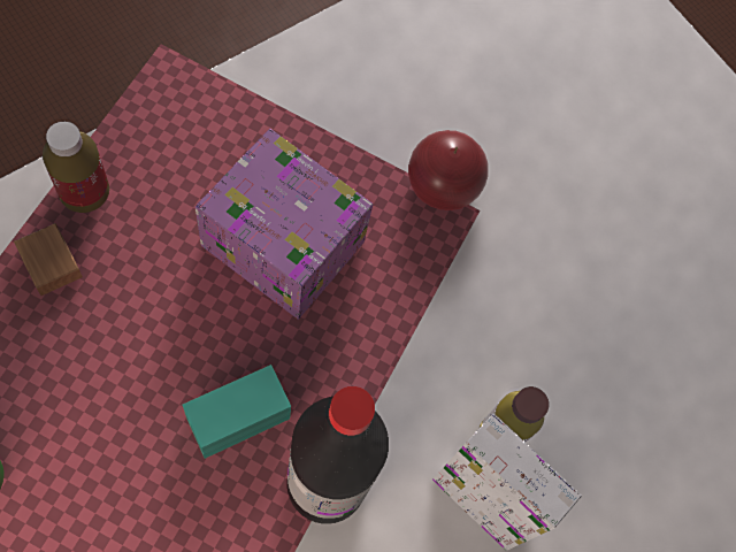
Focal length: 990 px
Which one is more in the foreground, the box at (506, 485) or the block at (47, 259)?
box
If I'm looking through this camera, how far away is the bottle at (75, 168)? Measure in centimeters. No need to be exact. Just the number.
94
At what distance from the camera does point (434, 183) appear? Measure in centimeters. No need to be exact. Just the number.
100
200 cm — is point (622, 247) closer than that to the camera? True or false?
true
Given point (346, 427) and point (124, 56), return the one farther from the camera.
point (124, 56)
